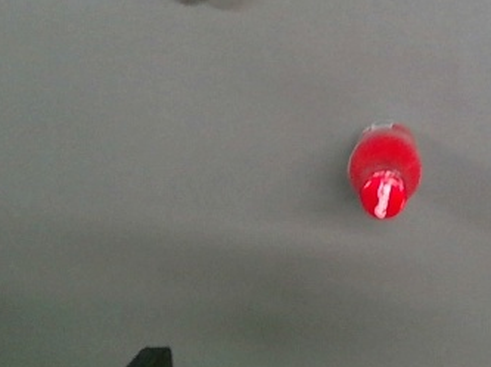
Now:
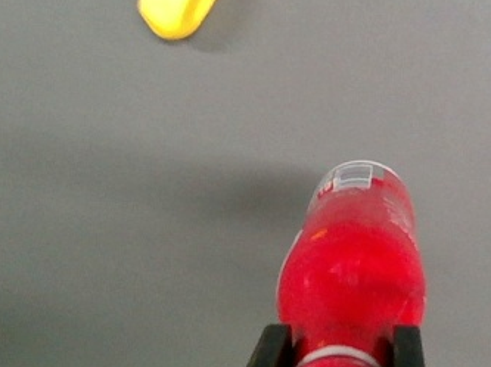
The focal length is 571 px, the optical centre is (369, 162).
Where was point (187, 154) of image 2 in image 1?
[209, 112]
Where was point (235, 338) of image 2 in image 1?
[262, 302]
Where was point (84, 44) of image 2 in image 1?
[107, 9]
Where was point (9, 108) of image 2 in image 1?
[35, 76]
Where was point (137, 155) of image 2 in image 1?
[160, 117]
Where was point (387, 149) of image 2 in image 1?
[406, 97]
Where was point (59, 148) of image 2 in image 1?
[84, 113]
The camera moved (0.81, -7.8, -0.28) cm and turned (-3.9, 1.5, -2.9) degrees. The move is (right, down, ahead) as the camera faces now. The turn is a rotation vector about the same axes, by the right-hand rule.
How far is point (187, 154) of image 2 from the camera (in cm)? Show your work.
In image 1: (209, 112)
Lens distortion: small
Corrected for the turn = (209, 112) rotated by (3.9, -1.5, 2.9) degrees = (195, 63)
Disparity in y = 63 − 154 = -91 px
Pixels from centre = 63 − 162 = -99 px
Depth = (focal length × move down − pixels from centre × move ahead) / disparity = (571 × (-7.8) − (-99) × (-0.28)) / (-91) = (-4453.8 − 27.72) / (-91) = -4481.52 / (-91) = 49.2 cm
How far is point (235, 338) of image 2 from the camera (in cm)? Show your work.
In image 1: (262, 302)
Lens distortion: small
Corrected for the turn = (262, 302) rotated by (3.9, -1.5, 2.9) degrees = (242, 256)
Disparity in y = 256 − 338 = -82 px
Pixels from centre = 256 − 162 = 94 px
Depth = (focal length × move down − pixels from centre × move ahead) / disparity = (571 × (-7.8) − 94 × (-0.28)) / (-82) = (-4453.8 − (-26.32)) / (-82) = -4427.48 / (-82) = 54.0 cm
